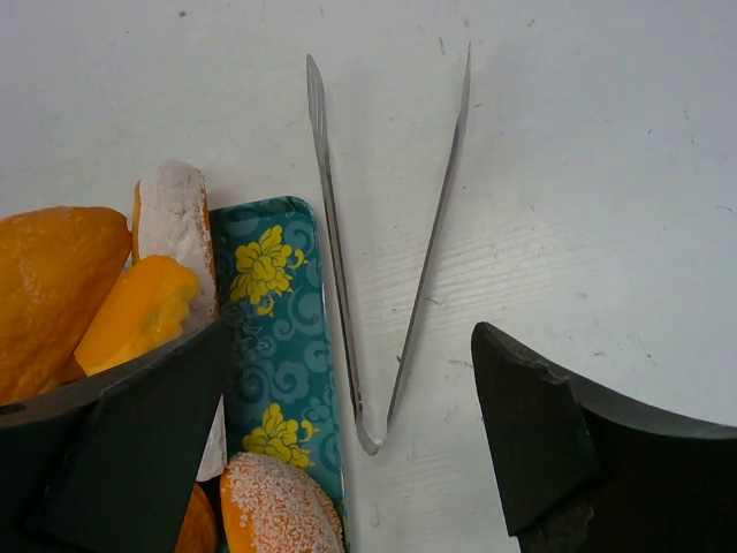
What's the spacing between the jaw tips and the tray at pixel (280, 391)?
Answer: Estimated at 18.8 centimeters.
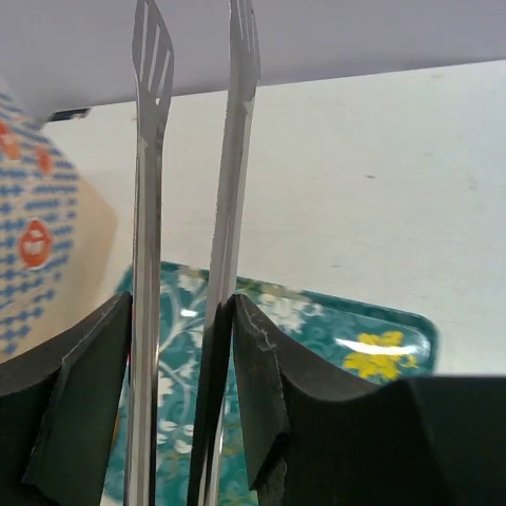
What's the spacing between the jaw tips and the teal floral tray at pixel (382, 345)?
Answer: Estimated at 32.2 centimeters.
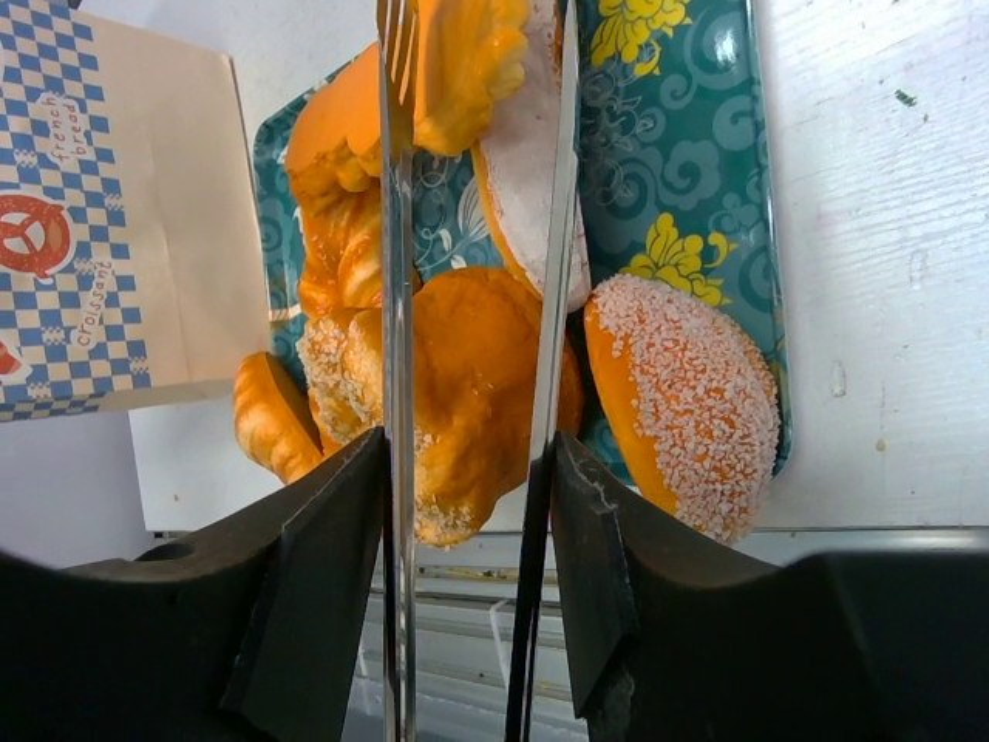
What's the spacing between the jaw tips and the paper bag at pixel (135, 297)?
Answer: Estimated at 38.1 centimeters.
